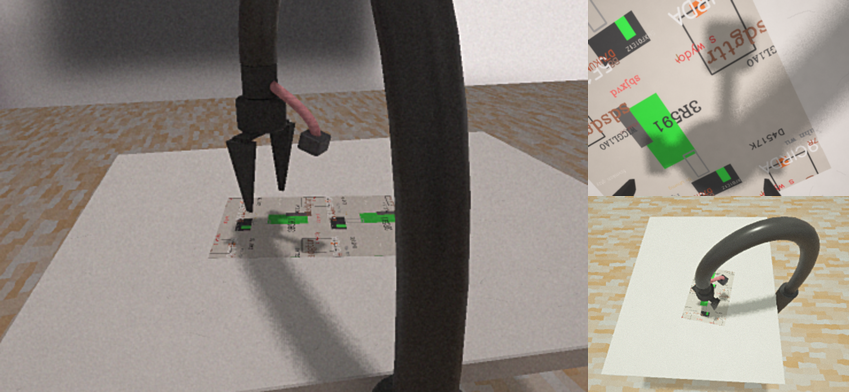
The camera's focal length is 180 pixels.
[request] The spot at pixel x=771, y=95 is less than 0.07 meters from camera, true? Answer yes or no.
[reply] No.
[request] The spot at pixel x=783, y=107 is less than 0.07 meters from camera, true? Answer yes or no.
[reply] No.
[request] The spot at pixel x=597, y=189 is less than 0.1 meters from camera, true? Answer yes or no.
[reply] No.
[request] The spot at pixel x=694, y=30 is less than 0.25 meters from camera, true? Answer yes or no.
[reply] Yes.
